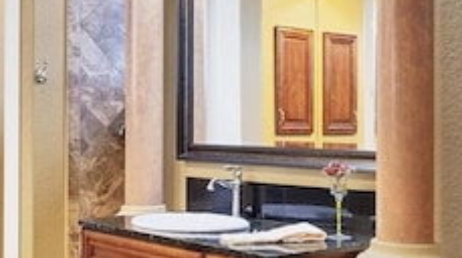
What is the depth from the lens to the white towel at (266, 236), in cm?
240.0
